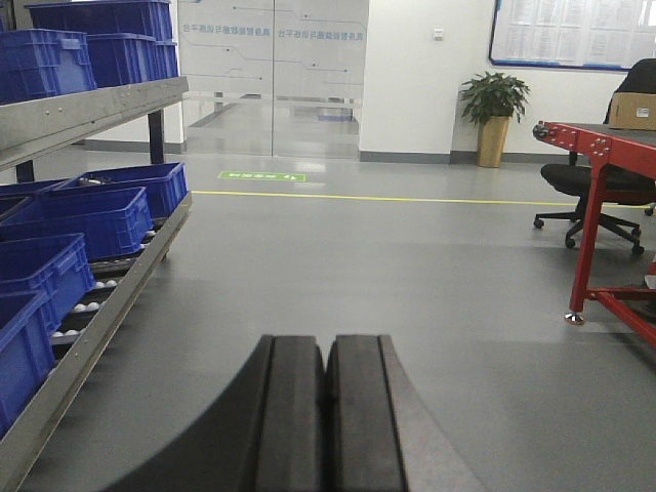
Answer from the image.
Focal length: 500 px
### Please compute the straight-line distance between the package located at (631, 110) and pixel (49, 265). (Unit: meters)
2.31 meters

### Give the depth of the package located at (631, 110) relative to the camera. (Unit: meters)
2.18 meters

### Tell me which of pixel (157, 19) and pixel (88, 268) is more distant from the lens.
pixel (157, 19)

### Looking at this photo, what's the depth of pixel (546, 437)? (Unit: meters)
1.44 meters

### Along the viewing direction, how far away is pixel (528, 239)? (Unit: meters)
3.05 meters

